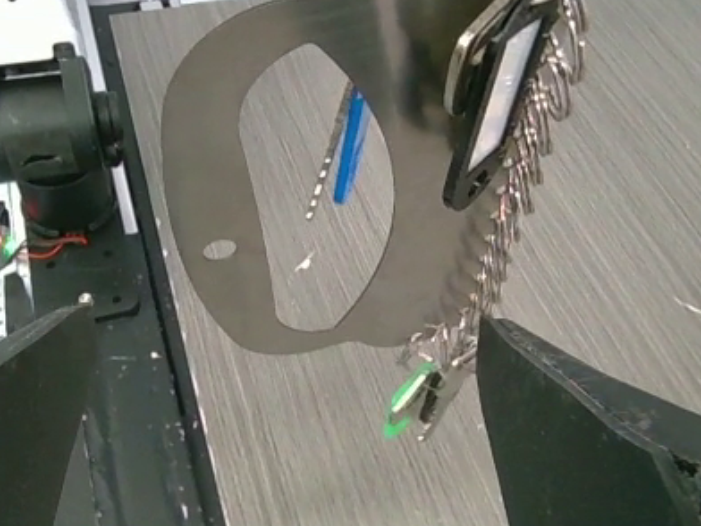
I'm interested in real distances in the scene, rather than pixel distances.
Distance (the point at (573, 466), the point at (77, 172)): 38.9cm
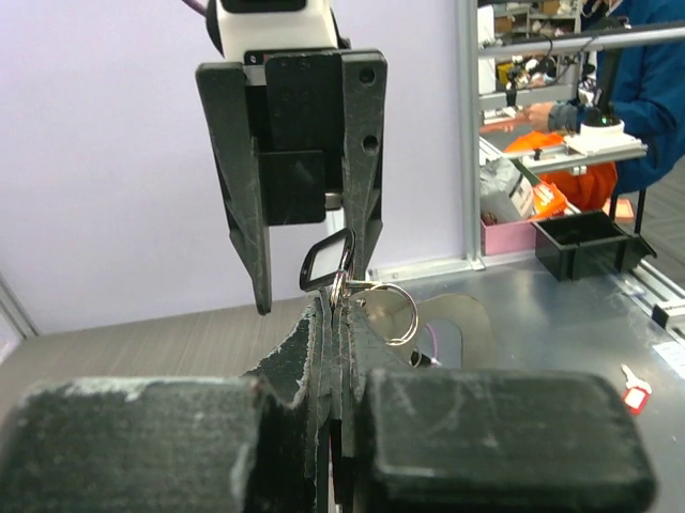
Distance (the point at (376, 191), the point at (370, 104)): 4.6cm
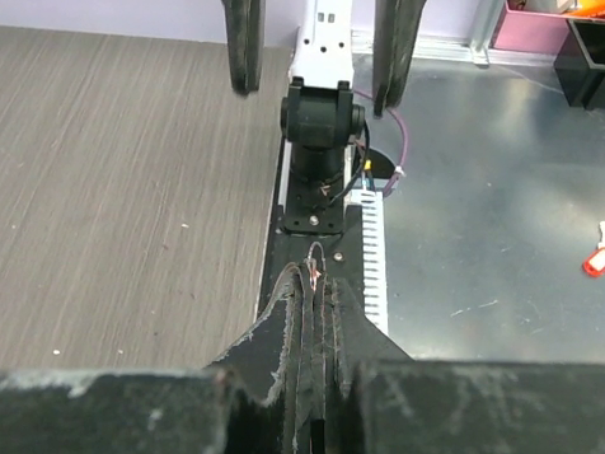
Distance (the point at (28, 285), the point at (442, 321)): 43.9cm
